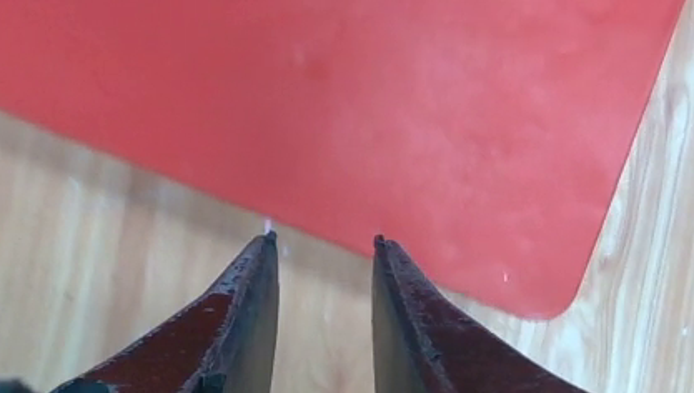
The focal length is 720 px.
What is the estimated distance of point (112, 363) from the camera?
84 mm

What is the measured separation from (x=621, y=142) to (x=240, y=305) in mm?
162

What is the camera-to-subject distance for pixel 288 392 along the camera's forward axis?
296mm

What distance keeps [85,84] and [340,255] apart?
0.397 ft

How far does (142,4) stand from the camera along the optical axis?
0.231 m

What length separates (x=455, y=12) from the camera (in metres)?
0.229

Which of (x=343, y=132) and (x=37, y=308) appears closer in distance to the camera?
(x=343, y=132)

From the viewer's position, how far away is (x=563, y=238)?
0.225 metres

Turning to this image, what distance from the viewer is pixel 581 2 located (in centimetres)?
22.7

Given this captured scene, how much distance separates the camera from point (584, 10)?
0.745 feet

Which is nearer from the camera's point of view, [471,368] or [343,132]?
[471,368]

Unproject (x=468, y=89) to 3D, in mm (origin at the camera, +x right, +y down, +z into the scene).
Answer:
(38, -34, 228)

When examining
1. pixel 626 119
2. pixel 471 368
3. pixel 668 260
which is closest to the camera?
pixel 471 368

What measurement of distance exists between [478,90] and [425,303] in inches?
5.31

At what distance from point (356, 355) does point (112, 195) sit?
0.121 metres

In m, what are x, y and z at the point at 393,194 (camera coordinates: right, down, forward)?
(0.015, -0.001, 0.227)

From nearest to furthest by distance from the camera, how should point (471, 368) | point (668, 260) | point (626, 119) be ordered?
point (471, 368) < point (626, 119) < point (668, 260)

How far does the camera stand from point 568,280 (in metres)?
0.225

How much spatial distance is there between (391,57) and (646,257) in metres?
0.141

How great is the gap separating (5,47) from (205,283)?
0.120 m

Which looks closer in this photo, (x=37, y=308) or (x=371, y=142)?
(x=371, y=142)

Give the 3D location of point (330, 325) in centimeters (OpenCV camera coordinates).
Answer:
(-0.7, 5.2, 29.6)

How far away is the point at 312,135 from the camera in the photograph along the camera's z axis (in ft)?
0.751
